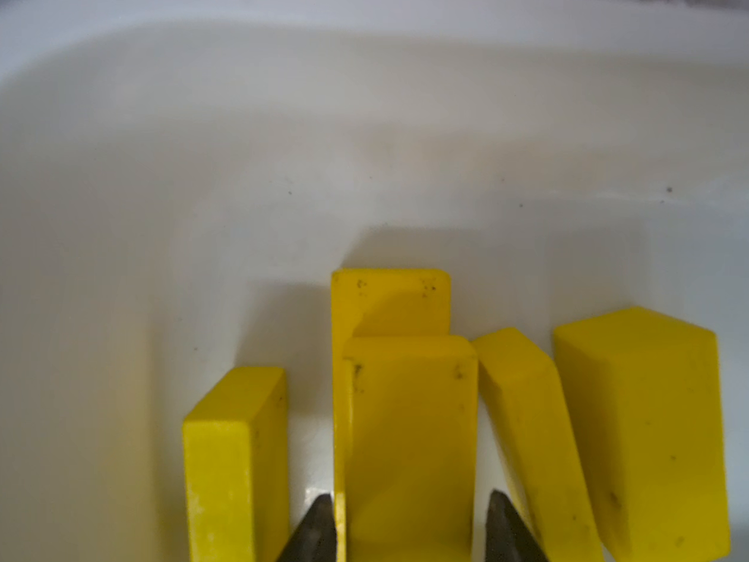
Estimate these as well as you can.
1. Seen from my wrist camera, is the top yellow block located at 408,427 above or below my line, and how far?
up by 2.4cm
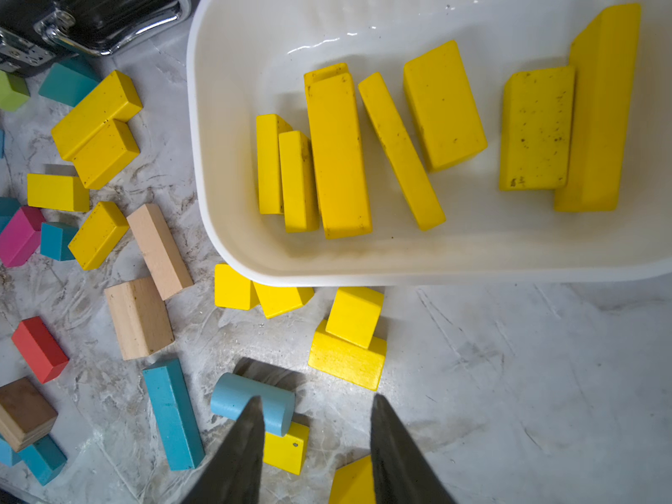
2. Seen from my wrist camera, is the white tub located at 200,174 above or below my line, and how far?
up by 5.2cm
